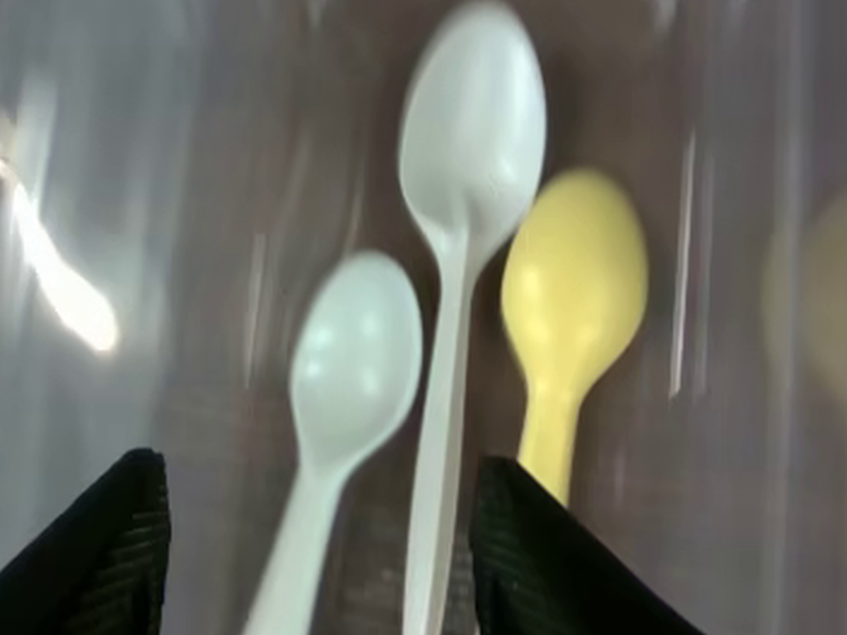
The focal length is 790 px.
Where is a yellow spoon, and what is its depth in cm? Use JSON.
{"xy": [575, 278], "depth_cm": 17.9}
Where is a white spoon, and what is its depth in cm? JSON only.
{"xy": [360, 339], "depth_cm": 20.5}
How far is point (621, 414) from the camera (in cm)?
19.6
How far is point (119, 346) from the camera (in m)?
0.23
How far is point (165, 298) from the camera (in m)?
0.23
